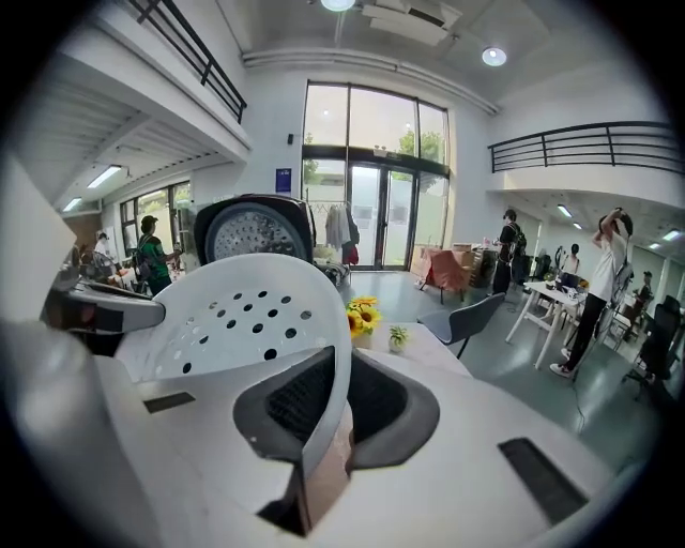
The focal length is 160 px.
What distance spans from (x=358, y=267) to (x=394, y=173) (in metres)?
2.24

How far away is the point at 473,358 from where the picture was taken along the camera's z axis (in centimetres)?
123.6

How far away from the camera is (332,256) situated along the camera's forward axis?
337.7 cm

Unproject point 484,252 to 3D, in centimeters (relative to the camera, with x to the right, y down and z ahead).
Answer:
(297.5, -40.4, 273.7)

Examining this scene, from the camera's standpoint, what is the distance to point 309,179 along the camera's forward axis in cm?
296.1

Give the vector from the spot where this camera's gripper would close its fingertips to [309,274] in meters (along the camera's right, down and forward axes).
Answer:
(-0.022, -0.050, 0.039)

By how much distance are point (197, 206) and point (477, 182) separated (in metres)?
6.17

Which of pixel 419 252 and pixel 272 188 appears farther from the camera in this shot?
pixel 419 252

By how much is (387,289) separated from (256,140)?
3762 millimetres

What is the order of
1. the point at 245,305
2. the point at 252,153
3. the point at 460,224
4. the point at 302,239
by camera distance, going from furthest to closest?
the point at 460,224 > the point at 252,153 > the point at 302,239 > the point at 245,305

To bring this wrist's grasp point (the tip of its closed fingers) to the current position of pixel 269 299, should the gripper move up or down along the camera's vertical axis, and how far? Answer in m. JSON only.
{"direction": "up", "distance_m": 0.024}

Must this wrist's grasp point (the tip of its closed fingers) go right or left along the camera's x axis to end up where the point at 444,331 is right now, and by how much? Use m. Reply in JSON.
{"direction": "right", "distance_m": 0.754}

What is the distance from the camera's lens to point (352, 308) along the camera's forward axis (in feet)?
1.65

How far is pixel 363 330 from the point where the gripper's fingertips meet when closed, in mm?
394

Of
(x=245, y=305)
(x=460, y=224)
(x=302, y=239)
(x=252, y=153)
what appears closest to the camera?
(x=245, y=305)

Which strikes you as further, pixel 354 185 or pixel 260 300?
pixel 354 185

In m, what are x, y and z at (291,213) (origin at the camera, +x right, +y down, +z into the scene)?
(-0.087, -0.100, 0.264)

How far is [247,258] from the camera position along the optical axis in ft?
0.52

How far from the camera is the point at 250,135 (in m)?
2.32

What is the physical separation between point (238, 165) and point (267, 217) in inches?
136.55

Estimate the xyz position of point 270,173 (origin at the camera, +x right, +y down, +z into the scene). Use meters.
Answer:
(-1.346, -1.829, 2.626)

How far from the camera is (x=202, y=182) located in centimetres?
242.0

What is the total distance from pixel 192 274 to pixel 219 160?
148.21 inches

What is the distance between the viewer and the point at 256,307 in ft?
0.51

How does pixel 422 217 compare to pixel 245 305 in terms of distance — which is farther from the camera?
pixel 422 217

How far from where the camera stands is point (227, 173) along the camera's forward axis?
2.48 m

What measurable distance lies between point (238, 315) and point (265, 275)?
0.05 metres
